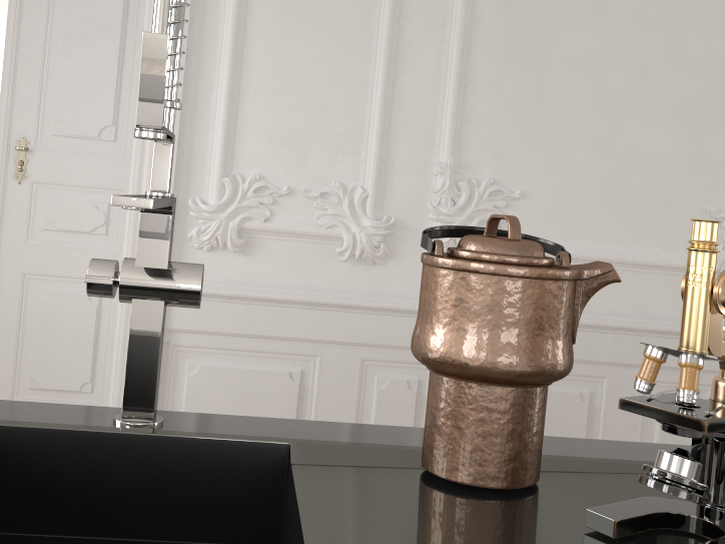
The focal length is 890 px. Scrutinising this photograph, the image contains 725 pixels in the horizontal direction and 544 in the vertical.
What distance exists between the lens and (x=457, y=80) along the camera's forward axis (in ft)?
11.2

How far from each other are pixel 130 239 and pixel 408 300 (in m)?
1.09

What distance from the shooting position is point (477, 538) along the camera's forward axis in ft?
2.61

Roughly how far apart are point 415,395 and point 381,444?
2496 millimetres

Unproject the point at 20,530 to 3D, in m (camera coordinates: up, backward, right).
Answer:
(-0.28, -0.97, -0.37)

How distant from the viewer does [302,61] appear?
336cm

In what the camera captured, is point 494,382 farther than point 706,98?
No

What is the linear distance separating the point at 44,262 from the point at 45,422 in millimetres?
3027

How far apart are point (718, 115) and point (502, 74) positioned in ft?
3.01

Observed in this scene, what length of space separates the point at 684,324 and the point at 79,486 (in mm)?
650

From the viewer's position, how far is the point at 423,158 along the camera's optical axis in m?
3.45

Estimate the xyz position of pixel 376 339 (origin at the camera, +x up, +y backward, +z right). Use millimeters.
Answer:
(-258, -3465, 52)

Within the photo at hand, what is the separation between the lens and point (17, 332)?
3.85m

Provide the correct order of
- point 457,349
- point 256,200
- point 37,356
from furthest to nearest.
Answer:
point 37,356 → point 256,200 → point 457,349

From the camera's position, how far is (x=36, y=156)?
3.80 meters

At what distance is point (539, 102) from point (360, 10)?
794 millimetres

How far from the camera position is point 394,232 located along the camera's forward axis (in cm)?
346

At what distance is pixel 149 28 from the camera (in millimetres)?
3261

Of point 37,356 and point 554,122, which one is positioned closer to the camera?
point 554,122

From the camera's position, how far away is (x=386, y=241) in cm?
346

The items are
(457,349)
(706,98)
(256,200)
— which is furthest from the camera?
(706,98)

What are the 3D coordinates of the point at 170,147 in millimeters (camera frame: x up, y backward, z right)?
(143, -1009, -221)
